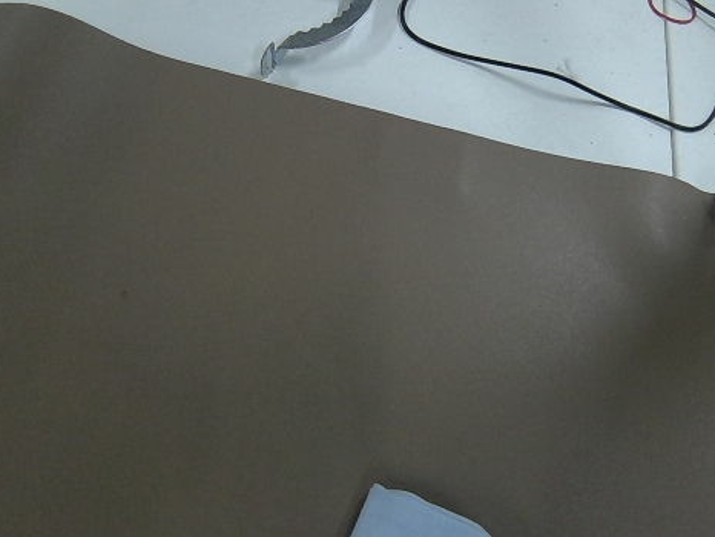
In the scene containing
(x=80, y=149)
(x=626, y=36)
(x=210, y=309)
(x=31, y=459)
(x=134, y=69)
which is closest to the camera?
(x=31, y=459)

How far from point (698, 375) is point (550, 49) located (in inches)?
12.00

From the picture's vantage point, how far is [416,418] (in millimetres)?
263

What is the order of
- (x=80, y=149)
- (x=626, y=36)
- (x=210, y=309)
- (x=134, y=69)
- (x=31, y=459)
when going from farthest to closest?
(x=626, y=36)
(x=134, y=69)
(x=80, y=149)
(x=210, y=309)
(x=31, y=459)

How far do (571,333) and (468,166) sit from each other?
0.289ft

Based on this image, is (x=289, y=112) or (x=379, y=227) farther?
(x=289, y=112)

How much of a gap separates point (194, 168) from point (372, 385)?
117mm

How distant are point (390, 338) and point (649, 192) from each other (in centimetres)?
14.9

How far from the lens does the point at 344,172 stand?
309mm

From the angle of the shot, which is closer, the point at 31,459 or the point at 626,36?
the point at 31,459

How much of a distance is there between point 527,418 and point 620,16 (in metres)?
0.398

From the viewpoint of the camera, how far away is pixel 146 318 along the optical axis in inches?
10.49

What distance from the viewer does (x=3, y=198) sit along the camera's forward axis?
281 mm

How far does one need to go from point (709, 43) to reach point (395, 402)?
44.4cm

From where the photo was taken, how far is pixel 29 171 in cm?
28.8

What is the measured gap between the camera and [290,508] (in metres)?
0.242

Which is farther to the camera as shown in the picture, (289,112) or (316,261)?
(289,112)

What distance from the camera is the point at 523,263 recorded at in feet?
0.986

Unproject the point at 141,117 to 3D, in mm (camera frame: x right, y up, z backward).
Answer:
(-91, 64, -307)

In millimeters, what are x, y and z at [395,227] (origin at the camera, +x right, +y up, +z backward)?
(16, 17, -300)

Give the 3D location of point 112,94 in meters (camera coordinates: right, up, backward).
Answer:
(-0.104, 0.074, -0.310)

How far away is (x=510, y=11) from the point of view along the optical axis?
525mm

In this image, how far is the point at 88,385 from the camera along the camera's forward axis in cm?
25.2
